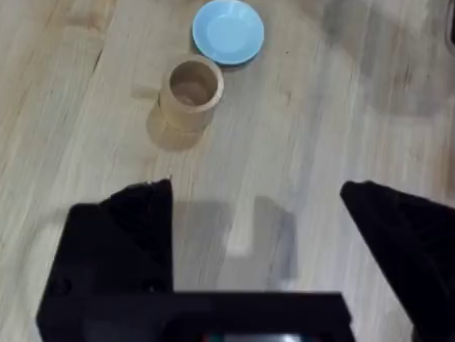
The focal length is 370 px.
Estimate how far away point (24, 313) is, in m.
0.341
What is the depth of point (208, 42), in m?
0.405
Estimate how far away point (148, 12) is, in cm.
41.4
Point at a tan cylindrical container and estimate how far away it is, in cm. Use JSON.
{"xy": [193, 82], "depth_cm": 37.6}
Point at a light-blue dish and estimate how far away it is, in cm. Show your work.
Location: (228, 25)
Endpoints: (192, 31), (263, 31)
Apparent size = 263 − 192 = 71 px
Physical size ≈ 7.8 cm
Distance = focal length × physical size / apparent size = 370 × 7.8 / 71 = 40.6 cm
